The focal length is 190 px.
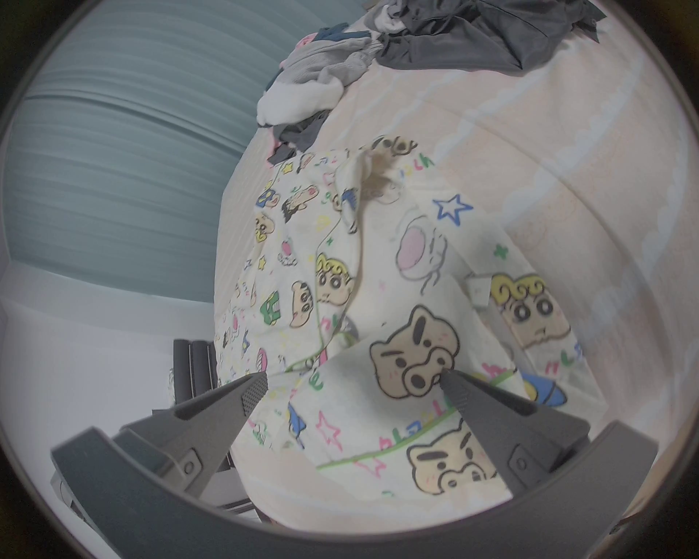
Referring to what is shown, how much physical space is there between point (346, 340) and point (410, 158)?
5.68 inches

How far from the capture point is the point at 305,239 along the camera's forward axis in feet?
0.623

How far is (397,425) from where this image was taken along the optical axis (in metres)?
0.072

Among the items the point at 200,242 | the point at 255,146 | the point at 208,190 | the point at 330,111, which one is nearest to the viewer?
the point at 330,111

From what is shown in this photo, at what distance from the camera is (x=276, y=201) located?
25.5 cm

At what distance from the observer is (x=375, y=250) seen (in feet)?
0.444

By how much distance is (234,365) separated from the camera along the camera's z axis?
30.7 cm

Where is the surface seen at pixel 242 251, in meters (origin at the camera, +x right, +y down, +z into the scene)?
(-0.251, -0.067, 0.409)

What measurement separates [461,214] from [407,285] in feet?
0.185

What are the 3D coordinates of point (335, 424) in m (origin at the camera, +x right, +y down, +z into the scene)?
(-0.008, 0.087, 0.097)

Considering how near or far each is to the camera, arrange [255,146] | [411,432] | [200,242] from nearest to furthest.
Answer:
1. [411,432]
2. [255,146]
3. [200,242]

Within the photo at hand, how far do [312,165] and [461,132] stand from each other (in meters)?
0.159

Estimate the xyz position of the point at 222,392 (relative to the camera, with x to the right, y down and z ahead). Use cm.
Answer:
(-4.7, 4.2, 5.6)

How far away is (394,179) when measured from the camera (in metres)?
0.135

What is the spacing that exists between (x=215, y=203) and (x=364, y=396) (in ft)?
5.518

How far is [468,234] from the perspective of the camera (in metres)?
0.098

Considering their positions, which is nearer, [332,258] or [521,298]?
[521,298]

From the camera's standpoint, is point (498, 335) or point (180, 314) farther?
point (180, 314)

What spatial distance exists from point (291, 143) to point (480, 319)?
0.397 m

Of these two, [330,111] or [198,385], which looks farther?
[198,385]

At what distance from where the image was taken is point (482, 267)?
3.52 inches

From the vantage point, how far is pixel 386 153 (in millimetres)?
120

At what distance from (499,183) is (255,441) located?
416mm
